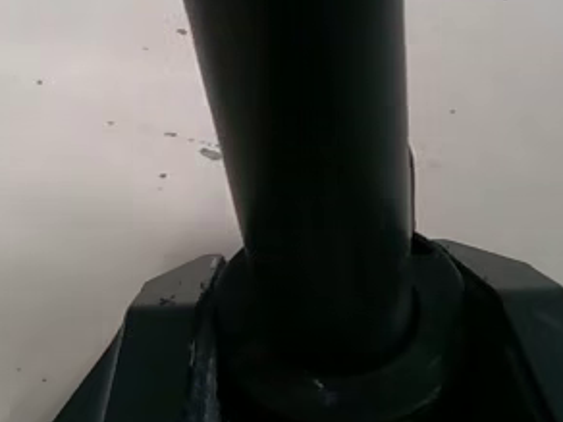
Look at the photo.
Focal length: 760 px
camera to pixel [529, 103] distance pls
Around 0.14 m.
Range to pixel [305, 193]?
Around 0.06 m.
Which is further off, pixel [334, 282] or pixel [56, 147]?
Pixel [56, 147].
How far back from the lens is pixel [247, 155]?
Around 0.06 m.
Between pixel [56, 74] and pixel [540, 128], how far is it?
Around 0.09 m.
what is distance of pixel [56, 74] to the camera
Around 0.15 m.
